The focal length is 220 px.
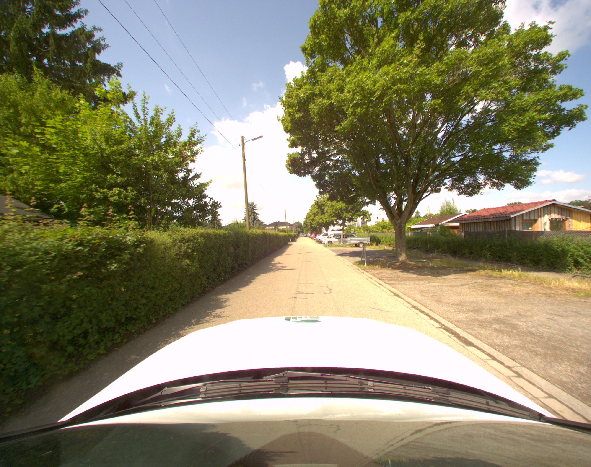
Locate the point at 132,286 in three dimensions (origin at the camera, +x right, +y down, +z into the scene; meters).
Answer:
(-2.66, 0.84, 3.52)

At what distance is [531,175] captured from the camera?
8673mm

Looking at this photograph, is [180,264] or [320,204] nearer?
[180,264]

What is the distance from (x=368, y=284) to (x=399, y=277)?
1.64m

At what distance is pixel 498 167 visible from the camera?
8.48m

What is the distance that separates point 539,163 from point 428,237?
27.0 ft

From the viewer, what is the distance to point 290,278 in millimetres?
7464

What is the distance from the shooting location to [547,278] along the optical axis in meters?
6.38

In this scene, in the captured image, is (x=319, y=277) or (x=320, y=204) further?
(x=320, y=204)

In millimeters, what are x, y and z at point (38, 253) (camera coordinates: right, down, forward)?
(-2735, 218, 2315)

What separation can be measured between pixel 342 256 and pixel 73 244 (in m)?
13.0

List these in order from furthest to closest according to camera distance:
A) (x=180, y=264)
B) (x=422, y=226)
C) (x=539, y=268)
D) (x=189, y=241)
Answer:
(x=422, y=226) > (x=539, y=268) > (x=189, y=241) > (x=180, y=264)

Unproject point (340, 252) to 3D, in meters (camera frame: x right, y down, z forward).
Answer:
(3.24, 1.57, 17.55)

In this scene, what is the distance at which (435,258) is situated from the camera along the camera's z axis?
12022 mm

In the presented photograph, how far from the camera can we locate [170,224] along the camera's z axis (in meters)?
6.94

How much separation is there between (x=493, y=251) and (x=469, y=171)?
4.67 metres

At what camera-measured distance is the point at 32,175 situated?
268 inches

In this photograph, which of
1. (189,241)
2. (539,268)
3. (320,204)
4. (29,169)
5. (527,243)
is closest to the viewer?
(189,241)

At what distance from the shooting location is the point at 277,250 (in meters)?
20.2

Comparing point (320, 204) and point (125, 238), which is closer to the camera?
point (125, 238)

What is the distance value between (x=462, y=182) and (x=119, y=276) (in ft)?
46.9

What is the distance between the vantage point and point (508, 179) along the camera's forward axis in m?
8.43

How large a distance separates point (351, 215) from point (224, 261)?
18125 millimetres
